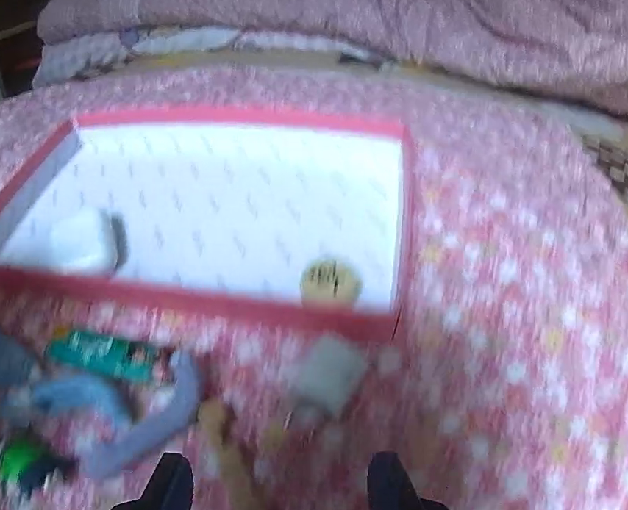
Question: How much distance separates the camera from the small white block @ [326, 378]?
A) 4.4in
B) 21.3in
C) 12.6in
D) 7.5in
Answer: D

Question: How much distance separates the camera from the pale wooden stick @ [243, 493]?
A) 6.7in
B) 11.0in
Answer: A

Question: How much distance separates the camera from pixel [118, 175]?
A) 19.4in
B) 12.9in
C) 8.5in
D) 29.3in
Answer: B

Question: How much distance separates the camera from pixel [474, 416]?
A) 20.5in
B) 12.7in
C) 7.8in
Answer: C

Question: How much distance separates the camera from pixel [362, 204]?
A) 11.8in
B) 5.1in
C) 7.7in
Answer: A

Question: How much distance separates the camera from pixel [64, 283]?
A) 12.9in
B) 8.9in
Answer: B

